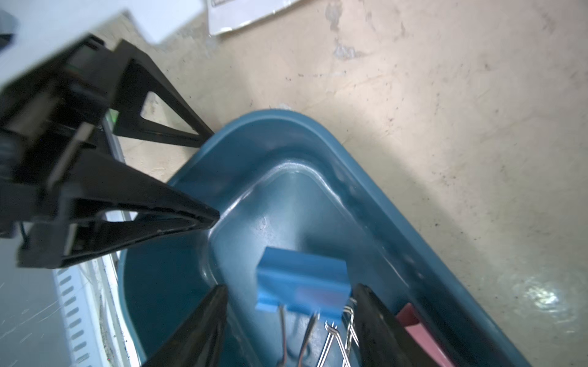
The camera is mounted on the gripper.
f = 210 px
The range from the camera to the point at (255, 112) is 11.9 centimeters.
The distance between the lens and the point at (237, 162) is 15.1 centimeters.
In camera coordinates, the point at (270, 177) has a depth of 17.9 centimeters.
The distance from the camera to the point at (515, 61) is 14.2 centimeters.
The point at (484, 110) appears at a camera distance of 14.5 centimeters.
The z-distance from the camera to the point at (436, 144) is 15.0 centimeters.
